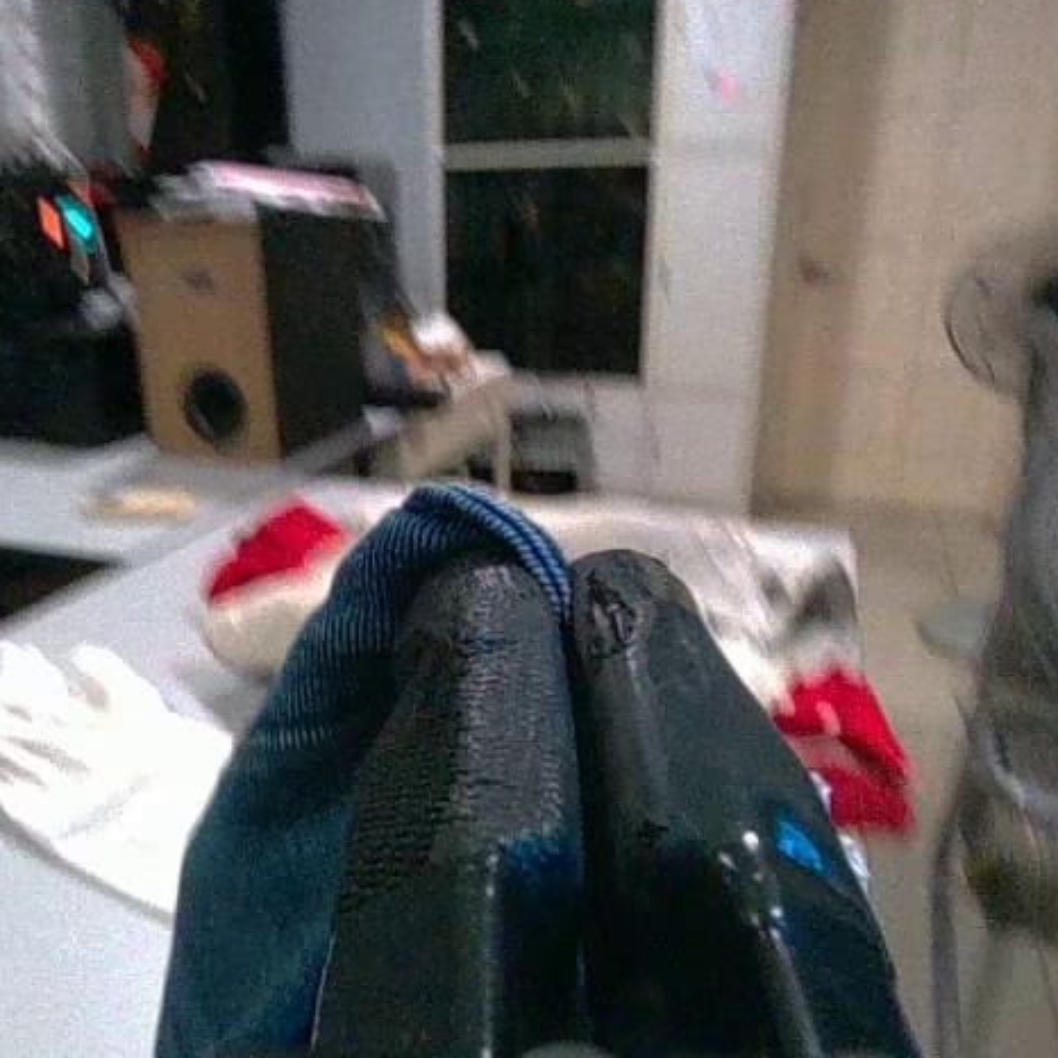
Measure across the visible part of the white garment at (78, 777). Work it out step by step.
Physical span ≈ 12.5 cm
Endpoints: (35, 839), (145, 681)
Apparent span = √((145 - 35)² + (839 - 681)²) = 193 px
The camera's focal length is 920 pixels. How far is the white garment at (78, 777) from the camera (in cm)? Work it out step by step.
Depth = focal length × physical span / apparent span = 920 × 12.5 / 193 = 59.6 cm
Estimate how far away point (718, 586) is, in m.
0.680
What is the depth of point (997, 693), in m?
0.883
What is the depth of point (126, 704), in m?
0.621
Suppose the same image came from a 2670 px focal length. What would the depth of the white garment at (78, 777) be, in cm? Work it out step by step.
Depth = focal length × physical span / apparent span = 2670 × 12.5 / 193 = 172.9 cm
